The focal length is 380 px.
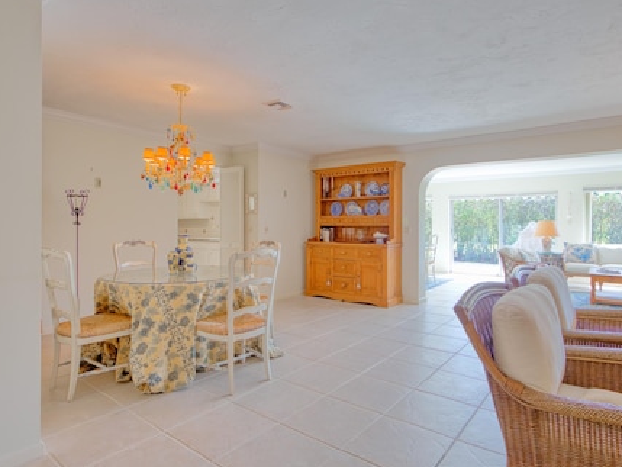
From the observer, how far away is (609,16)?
78.6 inches

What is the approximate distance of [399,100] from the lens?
3.55 meters

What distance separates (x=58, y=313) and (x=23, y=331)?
97 cm

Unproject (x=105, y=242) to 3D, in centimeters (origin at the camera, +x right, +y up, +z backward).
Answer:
(-237, -10, -461)

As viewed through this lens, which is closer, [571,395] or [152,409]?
[571,395]

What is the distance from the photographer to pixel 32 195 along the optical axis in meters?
1.97

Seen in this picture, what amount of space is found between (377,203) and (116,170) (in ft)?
12.0

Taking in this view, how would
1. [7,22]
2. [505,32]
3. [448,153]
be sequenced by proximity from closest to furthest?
[7,22] → [505,32] → [448,153]

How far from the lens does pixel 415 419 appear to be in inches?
91.1

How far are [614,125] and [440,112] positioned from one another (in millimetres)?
1918

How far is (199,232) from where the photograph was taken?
731 centimetres

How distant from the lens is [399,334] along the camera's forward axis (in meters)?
4.10

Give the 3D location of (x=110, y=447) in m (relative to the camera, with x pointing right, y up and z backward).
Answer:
(-1.05, -1.13, -2.13)

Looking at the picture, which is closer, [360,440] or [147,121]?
[360,440]

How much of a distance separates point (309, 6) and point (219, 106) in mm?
2053

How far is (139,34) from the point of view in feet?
7.90

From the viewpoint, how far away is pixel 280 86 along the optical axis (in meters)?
3.26

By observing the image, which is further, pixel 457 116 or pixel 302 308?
pixel 302 308

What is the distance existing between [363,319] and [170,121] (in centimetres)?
330

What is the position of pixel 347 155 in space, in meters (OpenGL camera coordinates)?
(0.63, 1.28, -6.20)

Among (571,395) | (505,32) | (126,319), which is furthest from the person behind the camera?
(126,319)

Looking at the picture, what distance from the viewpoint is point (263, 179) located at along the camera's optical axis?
5.73 metres

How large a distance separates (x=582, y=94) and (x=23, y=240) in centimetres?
423
